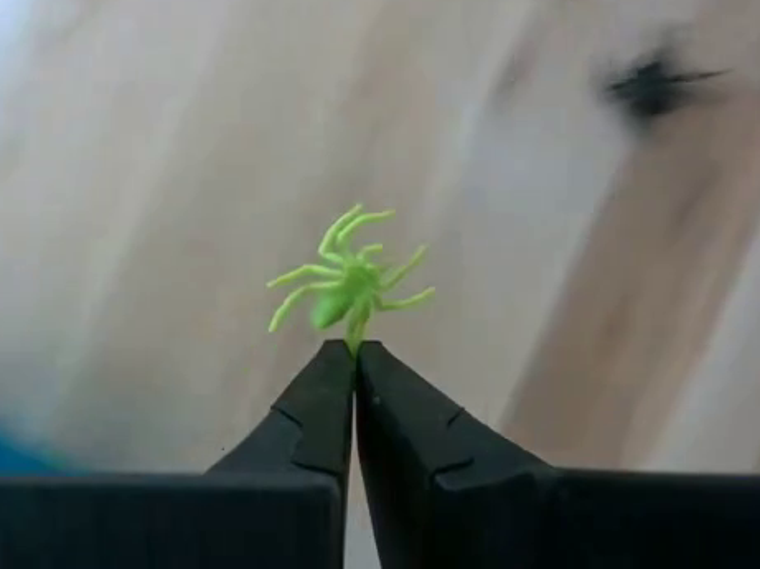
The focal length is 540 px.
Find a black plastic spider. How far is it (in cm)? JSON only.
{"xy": [650, 89], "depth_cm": 16.2}
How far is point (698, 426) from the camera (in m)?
0.16
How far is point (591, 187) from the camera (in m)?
0.16
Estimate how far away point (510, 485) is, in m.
0.05
